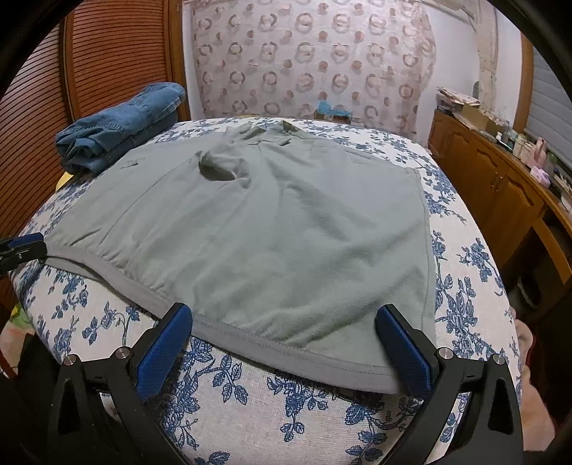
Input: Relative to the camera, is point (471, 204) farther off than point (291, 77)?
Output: No
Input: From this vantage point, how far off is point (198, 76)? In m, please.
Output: 1.70m
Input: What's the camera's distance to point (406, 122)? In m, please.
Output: 1.63m
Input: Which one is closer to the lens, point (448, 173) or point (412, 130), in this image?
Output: Point (448, 173)
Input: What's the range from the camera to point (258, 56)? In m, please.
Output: 1.51m
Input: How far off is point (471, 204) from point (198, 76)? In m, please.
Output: 2.68m
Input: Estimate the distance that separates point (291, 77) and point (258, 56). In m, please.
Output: 0.39m
